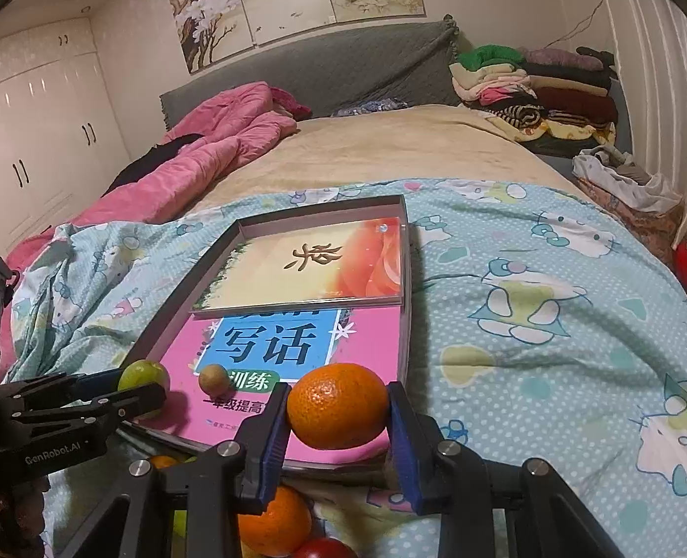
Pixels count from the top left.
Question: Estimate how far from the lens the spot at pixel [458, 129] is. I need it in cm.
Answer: 77.5 cm

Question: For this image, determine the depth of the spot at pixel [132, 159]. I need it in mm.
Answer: 2166 mm

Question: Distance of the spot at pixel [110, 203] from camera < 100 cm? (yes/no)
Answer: yes

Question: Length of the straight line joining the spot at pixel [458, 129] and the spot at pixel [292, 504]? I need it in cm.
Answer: 93.6 cm

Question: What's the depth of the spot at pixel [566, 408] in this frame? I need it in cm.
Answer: 13.4 cm

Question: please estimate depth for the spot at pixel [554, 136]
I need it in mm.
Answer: 1061 mm

